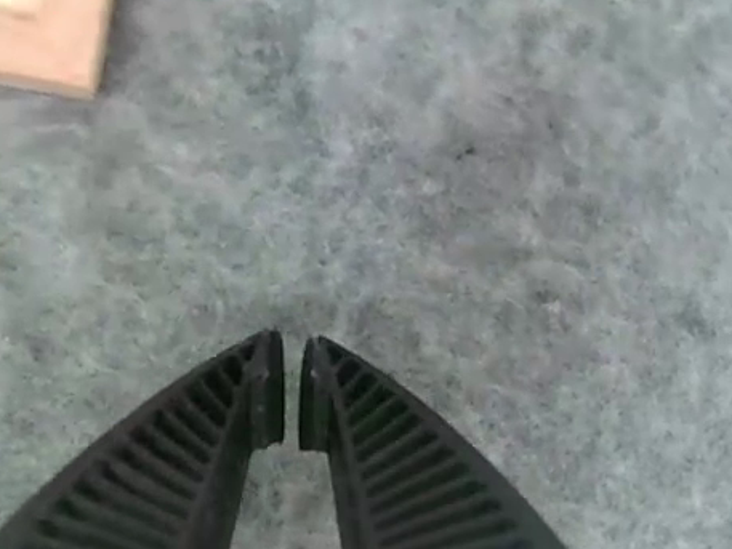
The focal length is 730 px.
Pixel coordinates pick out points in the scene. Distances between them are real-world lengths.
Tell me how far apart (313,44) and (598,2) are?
0.063 m

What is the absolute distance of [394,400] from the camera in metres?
0.111

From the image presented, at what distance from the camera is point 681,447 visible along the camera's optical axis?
6.48 inches

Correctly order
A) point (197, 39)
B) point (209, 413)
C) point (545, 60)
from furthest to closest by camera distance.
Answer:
1. point (545, 60)
2. point (197, 39)
3. point (209, 413)

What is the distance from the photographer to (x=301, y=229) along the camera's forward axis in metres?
0.137

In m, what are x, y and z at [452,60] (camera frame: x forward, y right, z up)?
(0.145, 0.017, 0.043)

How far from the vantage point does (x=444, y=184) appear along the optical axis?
14.6cm

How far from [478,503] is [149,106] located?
0.283ft

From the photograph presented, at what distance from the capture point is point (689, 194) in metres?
0.164

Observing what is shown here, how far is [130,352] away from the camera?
129 mm

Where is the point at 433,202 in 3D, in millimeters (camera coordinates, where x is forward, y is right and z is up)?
(145, 13, 14)

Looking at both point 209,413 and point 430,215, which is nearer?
point 209,413

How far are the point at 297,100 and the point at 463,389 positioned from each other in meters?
0.066

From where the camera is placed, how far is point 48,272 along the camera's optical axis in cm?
12.4

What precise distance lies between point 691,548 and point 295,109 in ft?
0.411

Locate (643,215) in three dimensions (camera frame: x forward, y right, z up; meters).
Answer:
(0.160, 0.059, 0.013)

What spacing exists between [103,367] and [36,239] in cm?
2.5

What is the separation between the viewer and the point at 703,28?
0.534 ft

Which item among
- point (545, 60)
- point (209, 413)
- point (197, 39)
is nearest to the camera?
point (209, 413)

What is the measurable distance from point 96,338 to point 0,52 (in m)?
0.051

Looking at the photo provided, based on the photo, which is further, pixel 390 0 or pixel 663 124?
pixel 663 124

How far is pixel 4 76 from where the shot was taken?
0.117m

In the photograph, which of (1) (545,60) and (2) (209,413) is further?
(1) (545,60)
